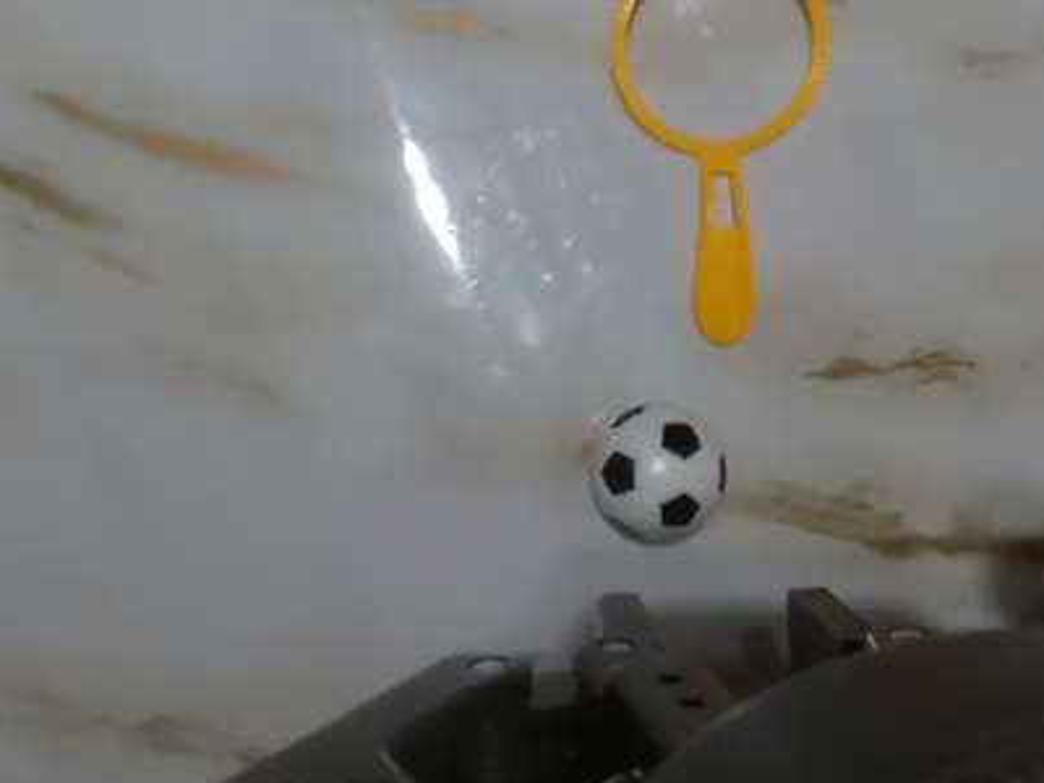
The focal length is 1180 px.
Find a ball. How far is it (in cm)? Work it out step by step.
Position in the image: (659, 473)
Edges: (596, 443), (718, 504)
Size in the image = sqrt((718 - 596)^2 + (504 - 443)^2) = 136 px
Real size ≈ 3.6 cm
Depth = focal length * real size / size in the image = 1180 * 3.6 / 136 = 31.2 cm
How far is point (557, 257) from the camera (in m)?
0.327
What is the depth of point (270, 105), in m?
0.329
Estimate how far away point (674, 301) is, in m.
0.327
